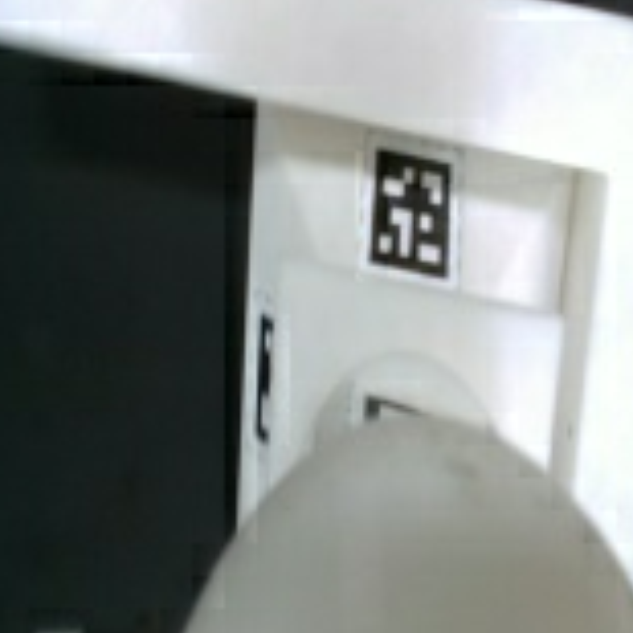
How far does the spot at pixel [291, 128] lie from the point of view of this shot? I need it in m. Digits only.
0.175
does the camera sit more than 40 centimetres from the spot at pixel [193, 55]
no
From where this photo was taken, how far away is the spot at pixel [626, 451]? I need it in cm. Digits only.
16.1
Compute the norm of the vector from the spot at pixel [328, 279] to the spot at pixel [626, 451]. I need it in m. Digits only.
0.088
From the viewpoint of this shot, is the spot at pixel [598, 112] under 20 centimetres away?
yes
